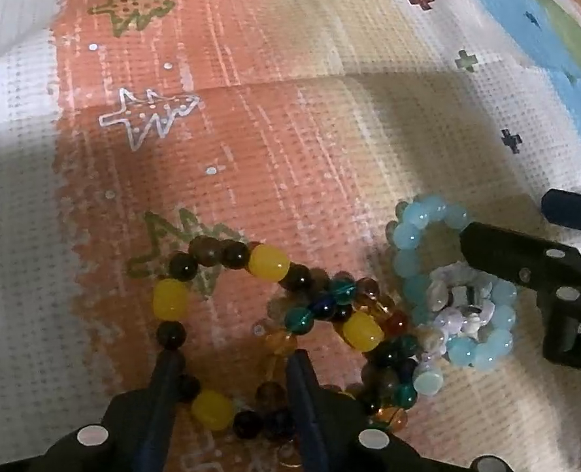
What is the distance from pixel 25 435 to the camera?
0.098 m

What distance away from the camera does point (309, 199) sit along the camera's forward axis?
0.513 feet

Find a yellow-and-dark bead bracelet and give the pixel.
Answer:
[264, 260]

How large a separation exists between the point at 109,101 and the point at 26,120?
0.038 m

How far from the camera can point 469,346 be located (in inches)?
5.81

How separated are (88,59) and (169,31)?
0.043m

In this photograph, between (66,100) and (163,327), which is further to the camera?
(66,100)

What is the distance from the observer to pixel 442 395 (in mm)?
138

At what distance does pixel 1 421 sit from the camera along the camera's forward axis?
9.7cm

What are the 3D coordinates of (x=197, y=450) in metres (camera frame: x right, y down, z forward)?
(-0.028, 0.068, 0.112)

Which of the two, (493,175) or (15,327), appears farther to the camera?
(493,175)

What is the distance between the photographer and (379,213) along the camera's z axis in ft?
0.532

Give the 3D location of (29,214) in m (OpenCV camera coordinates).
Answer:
(-0.097, -0.010, 0.128)

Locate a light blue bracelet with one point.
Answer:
[406,253]

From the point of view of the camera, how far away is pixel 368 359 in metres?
0.137

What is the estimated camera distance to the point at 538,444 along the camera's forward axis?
13.8cm

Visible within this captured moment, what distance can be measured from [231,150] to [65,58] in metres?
0.091

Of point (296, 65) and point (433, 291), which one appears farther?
point (296, 65)

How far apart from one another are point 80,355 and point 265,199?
0.087 m
